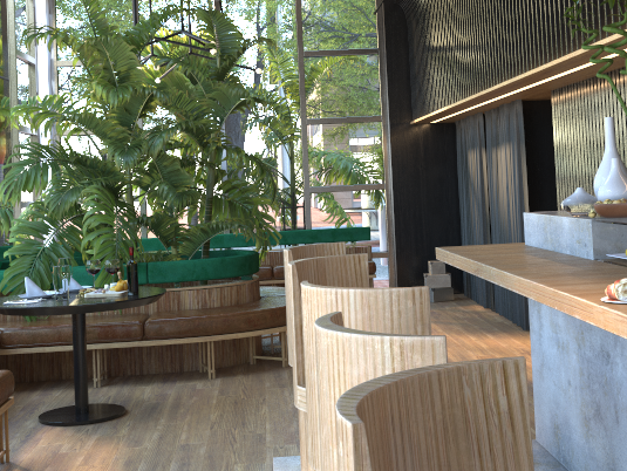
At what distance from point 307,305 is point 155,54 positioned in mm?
8890

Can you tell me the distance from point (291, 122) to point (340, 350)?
10.6m

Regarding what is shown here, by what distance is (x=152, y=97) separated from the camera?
8.53 meters

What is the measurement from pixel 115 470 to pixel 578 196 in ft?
8.98

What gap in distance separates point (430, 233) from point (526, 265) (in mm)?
8517

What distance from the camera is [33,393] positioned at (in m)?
7.56

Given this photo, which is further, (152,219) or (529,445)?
(152,219)

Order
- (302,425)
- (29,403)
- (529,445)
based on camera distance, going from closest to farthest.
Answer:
(529,445) < (302,425) < (29,403)

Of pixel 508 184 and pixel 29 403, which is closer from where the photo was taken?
pixel 29 403

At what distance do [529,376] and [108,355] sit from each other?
10.3ft

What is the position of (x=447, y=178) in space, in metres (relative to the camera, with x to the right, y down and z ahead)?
(1.58, -0.67, 12.26)

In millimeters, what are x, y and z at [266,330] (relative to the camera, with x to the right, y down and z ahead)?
(-345, 700, 7836)

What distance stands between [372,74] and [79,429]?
280 inches

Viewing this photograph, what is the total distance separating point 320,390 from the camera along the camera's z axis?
200 centimetres

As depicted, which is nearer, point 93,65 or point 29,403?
point 29,403

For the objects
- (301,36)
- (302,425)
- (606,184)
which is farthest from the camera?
(301,36)

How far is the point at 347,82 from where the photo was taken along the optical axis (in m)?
12.4

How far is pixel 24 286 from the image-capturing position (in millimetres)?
7807

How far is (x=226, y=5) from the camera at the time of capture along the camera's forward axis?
40.3 ft

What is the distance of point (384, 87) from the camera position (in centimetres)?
1234

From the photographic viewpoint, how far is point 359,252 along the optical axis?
1231 cm

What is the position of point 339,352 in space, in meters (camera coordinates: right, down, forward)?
(0.05, 0.21, 1.90)

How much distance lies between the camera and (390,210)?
40.8ft
